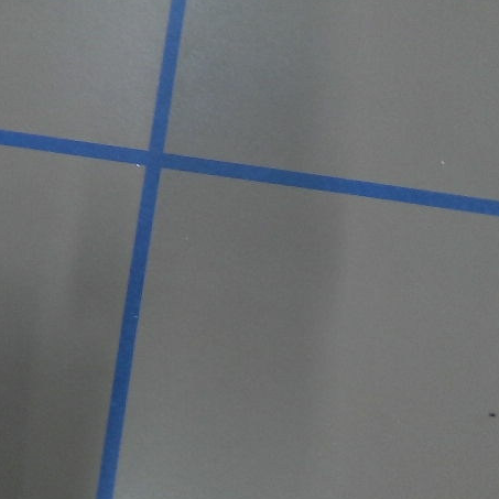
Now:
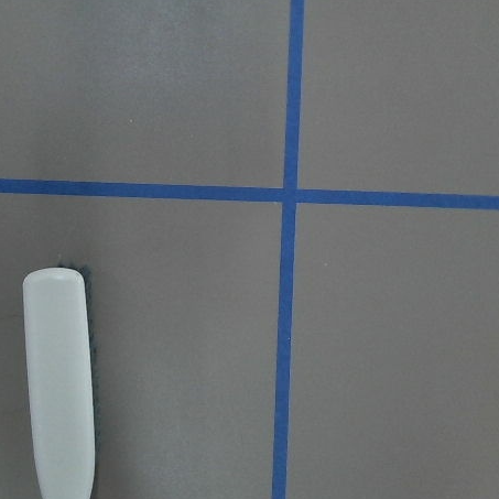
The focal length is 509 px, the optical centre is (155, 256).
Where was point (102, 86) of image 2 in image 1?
out of view
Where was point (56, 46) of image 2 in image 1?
out of view
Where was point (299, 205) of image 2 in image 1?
[163, 170]
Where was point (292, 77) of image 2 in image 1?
[169, 36]
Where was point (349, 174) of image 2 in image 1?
[222, 143]
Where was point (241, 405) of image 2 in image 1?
[72, 389]
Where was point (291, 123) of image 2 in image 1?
[163, 83]
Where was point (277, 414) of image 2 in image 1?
[112, 404]
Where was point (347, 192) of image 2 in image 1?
[217, 161]
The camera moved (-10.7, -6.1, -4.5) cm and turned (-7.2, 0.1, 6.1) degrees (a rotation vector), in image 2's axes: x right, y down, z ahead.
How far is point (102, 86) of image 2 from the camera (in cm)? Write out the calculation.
Match in image 1: out of view, so can't triangulate
Depth ≈ 36.5 cm
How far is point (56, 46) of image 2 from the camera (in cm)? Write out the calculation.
Match in image 1: out of view, so can't triangulate
Depth ≈ 36.4 cm
